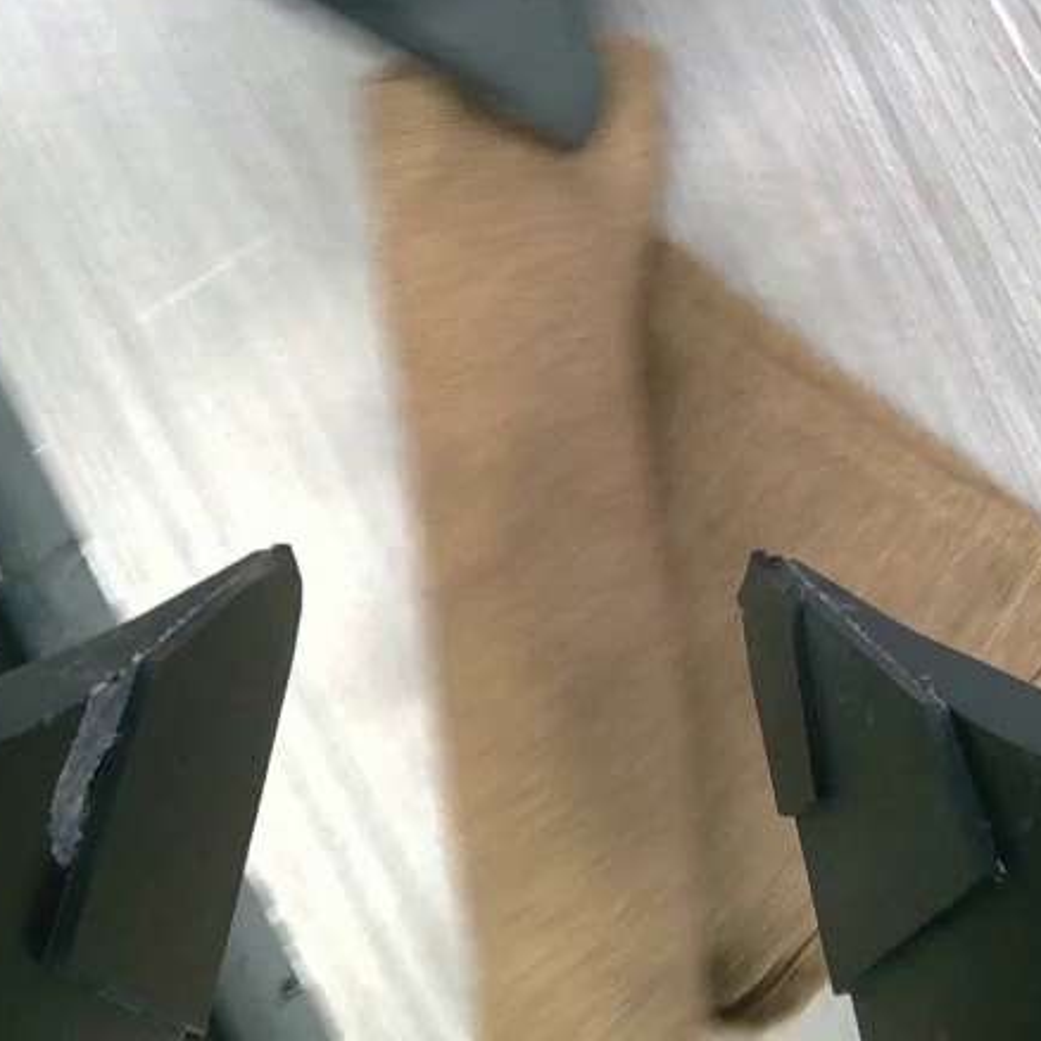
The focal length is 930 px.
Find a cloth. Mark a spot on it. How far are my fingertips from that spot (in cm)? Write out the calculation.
Where the fingertips would meet: pixel (520, 582), depth ≈ 14.9 cm
Cloth: pixel (621, 433), depth ≈ 20.9 cm
Ahead = object depth - fingertip depth = 20.9 - 14.9 = 6.0 cm
Right of the fingertips ≈ 2.1 cm
Down from the fingertips ≈ -2.6 cm
Total distance = √(ahead² + right² + down²) = √(6.0² + 2.1² + (-2.6)²) = 6.9 cm
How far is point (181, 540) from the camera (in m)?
0.241
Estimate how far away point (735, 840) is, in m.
0.230
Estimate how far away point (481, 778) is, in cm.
20.1
